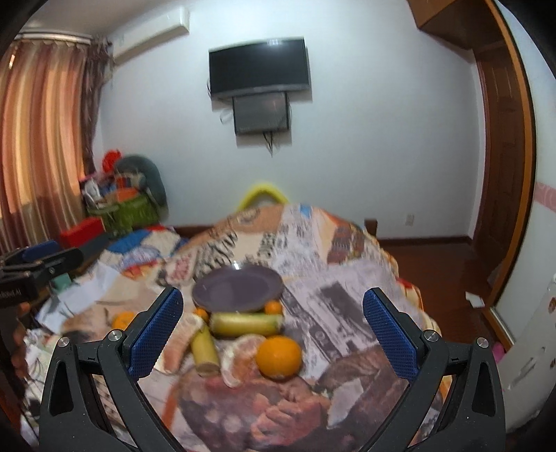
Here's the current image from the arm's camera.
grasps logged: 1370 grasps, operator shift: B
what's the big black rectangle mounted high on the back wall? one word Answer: TV
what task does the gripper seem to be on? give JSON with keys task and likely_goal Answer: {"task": "pick and place", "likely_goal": "move the fruit- or vegetable-like items onto the plate"}
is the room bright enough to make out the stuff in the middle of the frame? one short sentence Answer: Yes, the room is bright enough to make out the items in the middle.
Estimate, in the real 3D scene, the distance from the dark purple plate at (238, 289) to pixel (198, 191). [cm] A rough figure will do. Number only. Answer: 145
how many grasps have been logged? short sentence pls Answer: 1370 grasps have been logged.
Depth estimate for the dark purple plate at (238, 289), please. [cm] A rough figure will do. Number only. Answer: 45
